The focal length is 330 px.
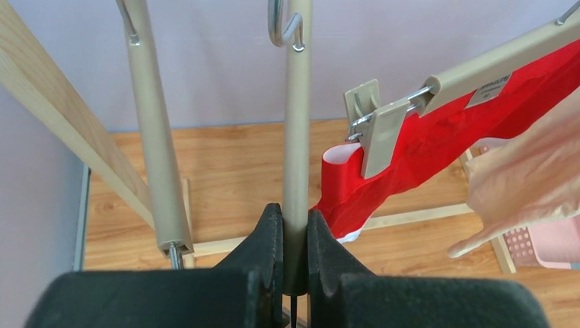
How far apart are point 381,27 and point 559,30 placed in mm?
348

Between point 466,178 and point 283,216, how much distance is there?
0.70 m

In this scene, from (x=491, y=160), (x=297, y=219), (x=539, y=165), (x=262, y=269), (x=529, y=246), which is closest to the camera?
(x=262, y=269)

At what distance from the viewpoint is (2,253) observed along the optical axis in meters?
0.41

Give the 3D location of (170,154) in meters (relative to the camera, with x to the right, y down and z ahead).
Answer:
(-0.048, -0.004, 0.133)

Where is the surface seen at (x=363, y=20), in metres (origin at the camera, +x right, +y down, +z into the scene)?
(0.109, -0.212, 0.488)

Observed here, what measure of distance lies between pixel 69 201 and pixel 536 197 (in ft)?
2.23

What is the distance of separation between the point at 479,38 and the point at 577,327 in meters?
0.57

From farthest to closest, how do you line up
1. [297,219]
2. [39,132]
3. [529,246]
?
[529,246] → [39,132] → [297,219]

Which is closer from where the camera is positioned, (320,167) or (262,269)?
(262,269)

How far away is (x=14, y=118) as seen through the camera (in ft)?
1.51

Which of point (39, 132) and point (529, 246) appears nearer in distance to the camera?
point (39, 132)

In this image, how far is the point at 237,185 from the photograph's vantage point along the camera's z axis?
63.6cm

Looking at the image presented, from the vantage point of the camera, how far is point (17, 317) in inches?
16.69

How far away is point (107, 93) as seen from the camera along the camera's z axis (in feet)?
1.82

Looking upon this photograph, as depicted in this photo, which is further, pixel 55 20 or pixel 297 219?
pixel 55 20

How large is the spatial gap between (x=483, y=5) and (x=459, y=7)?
0.134ft

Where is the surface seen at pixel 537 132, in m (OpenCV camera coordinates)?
(0.282, -0.036, 0.362)

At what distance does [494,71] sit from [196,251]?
0.50 meters

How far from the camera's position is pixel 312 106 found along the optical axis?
2.217 feet

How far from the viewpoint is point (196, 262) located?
56.4 centimetres

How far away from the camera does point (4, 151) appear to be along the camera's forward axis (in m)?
0.43

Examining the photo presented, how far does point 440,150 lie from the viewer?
289mm
